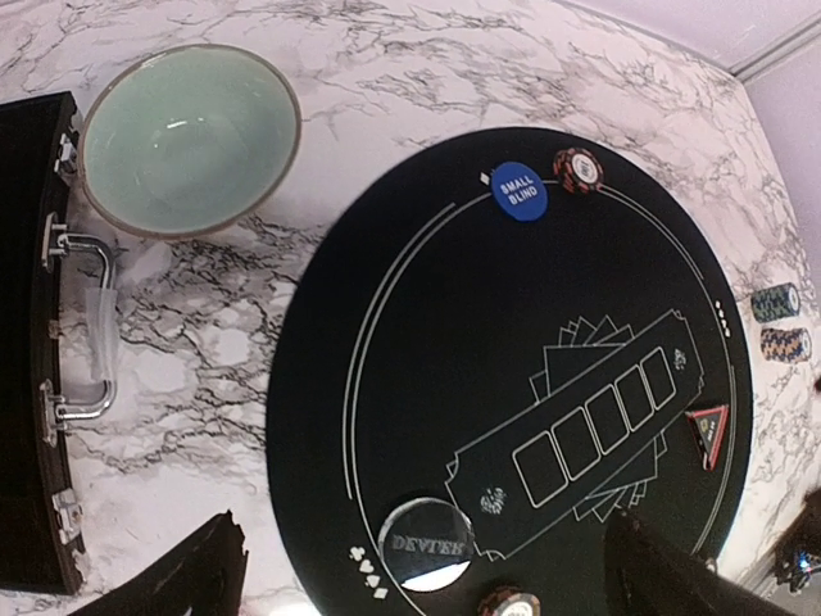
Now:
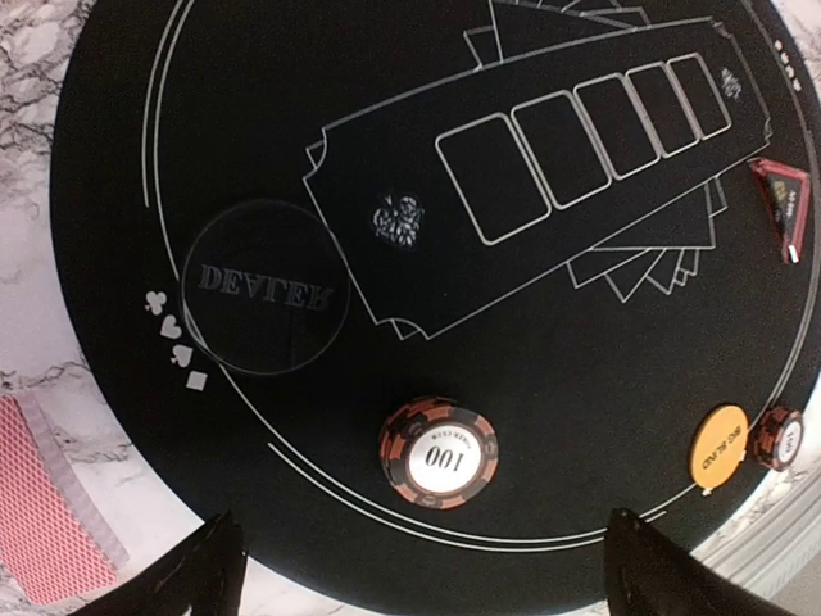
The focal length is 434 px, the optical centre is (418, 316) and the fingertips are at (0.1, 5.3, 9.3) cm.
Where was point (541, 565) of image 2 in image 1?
out of view
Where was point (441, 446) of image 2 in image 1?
[515, 612]
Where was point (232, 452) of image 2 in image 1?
out of view
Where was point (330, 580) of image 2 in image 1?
out of view
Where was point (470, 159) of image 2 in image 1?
[529, 461]
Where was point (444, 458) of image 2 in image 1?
out of view
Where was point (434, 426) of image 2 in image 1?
[511, 604]
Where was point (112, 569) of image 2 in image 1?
out of view
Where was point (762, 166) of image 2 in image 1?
[693, 414]
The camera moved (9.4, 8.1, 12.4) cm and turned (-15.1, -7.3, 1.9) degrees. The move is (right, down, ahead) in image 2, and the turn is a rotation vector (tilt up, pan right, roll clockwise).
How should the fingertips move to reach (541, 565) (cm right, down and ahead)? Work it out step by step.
Match in image 1: out of view, so can't triangulate
Depth ≈ 17.8 cm
Right of the camera ≈ 5.9 cm
Down from the camera ≈ 11.8 cm
From the fingertips = (right, down, depth) − fingertips = (5.9, 11.8, 17.8) − (0.1, 5.3, 9.3) = (5.8, 6.5, 8.5) cm
Is that point where the fingertips would close? no
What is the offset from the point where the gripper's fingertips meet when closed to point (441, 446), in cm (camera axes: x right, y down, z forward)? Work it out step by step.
Match in image 1: (515, 612)
Lens distortion: too large to triangulate
Depth ≈ 14.5 cm
Right of the camera ≈ 0.8 cm
Down from the camera ≈ 4.5 cm
From the fingertips = (right, down, depth) − fingertips = (0.8, 4.5, 14.5) − (0.1, 5.3, 9.3) = (0.7, -0.8, 5.2) cm
Is that point where the fingertips would close? no
